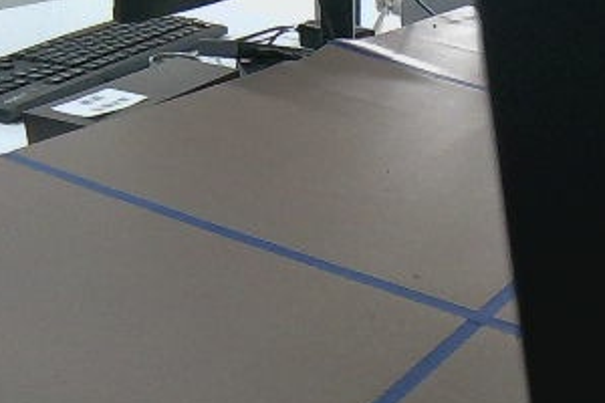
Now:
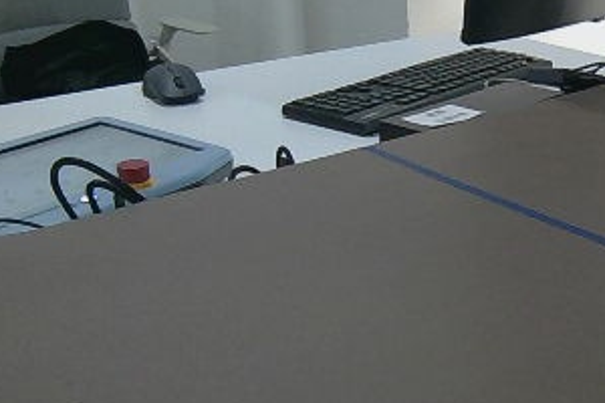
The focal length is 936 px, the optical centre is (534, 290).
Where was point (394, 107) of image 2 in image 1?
[43, 88]
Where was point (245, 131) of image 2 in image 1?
out of view
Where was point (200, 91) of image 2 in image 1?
out of view
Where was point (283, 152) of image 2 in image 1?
out of view
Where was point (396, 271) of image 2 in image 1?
[48, 309]
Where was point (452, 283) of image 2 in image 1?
[116, 318]
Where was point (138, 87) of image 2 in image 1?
out of view
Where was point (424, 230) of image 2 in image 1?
[80, 256]
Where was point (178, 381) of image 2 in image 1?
out of view
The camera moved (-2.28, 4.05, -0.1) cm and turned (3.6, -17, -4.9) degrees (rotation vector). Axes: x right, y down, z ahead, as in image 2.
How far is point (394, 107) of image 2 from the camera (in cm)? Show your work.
Same point in image 1: (43, 88)
Lens distortion: small
With the camera's turn undone = (43, 88) rotated by (-3.6, 17, 4.9) degrees = (375, 140)
Shift in y = 140 - 107 = 33 px
Pixels from centre = 140 - 290 = -150 px
Depth = (focal length × move down - pixels from centre × move ahead) / shift = (936 × 4.05 - (-150) × (-0.1)) / 33 = (3790.8 - 15) / 33 = 3775.8 / 33 = 114.4 cm
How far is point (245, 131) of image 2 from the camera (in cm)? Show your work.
Same point in image 1: out of view, so can't triangulate
Depth by eye ≈ 109.1 cm
